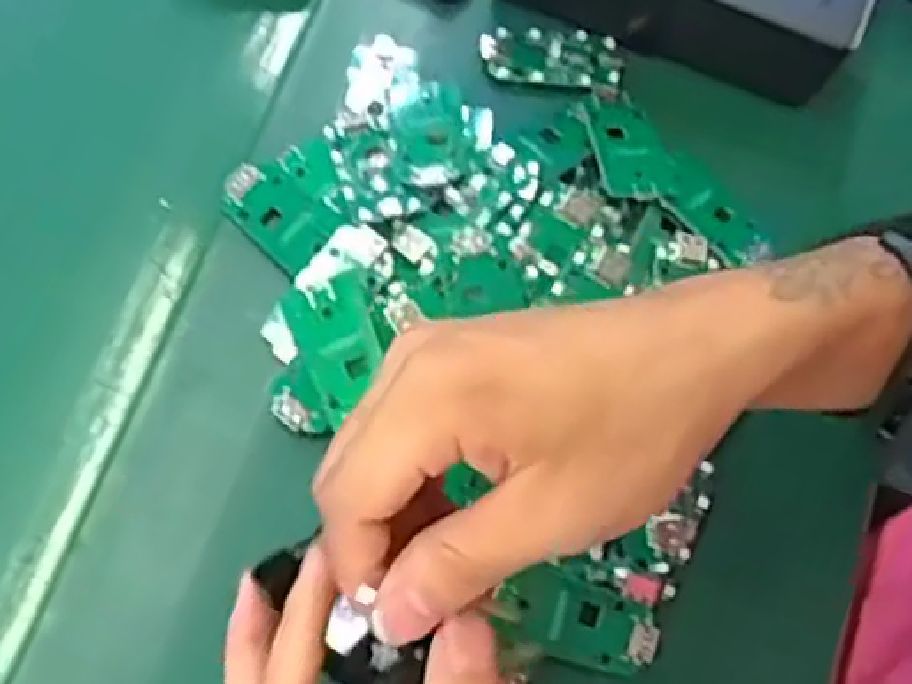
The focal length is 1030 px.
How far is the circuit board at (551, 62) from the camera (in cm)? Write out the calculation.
Opposite edges: (478, 50), (625, 69)
Actual size ≈ 6.8 cm
Apparent size = sqrt((625 - 478)^2 + (69 - 50)^2) = 148 px
Depth = focal length * actual size / apparent size = 1030 * 6.8 / 148 = 47.3 cm
